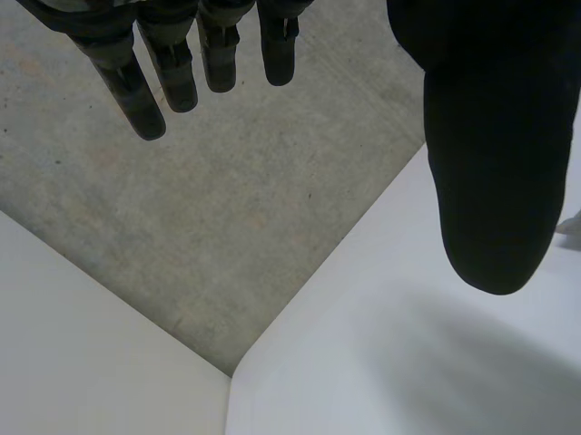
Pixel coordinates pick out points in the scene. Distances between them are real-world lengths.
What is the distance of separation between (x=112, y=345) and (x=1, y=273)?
0.547ft

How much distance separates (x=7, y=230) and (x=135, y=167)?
21.4 centimetres

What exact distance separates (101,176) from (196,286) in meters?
0.253

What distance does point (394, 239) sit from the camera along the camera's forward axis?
1.602ft

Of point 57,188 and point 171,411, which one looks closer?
point 171,411

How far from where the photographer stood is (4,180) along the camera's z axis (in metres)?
0.592

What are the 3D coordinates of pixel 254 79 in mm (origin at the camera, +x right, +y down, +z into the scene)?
(-63, -244, 613)

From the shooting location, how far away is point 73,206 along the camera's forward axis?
0.608 m

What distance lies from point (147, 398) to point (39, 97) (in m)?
0.507

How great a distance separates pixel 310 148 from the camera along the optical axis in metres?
0.638

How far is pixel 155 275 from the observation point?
2.093ft

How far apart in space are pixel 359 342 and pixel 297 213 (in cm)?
31.0

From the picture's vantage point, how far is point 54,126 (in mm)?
590

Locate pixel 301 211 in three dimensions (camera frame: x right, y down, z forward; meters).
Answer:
(0.019, -0.016, 0.650)

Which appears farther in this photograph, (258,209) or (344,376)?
(258,209)

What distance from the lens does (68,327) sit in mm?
453

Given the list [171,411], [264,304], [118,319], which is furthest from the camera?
[264,304]

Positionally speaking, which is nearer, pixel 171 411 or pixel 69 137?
pixel 171 411

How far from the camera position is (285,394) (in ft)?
1.410

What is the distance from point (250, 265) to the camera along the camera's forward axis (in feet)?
2.141

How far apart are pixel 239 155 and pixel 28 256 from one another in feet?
1.181

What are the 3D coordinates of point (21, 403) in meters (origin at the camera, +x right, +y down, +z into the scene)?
(-0.237, 0.161, 0.310)

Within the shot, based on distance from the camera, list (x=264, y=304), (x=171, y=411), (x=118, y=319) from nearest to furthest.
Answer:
1. (x=171, y=411)
2. (x=118, y=319)
3. (x=264, y=304)
